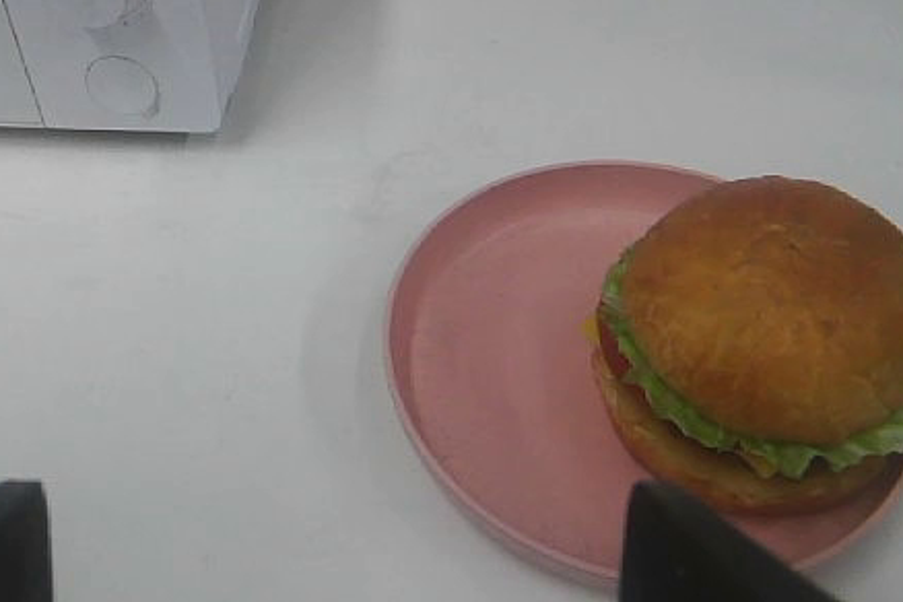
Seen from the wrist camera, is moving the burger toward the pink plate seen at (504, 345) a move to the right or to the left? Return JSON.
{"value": "left"}
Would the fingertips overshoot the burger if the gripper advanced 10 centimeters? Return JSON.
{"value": false}
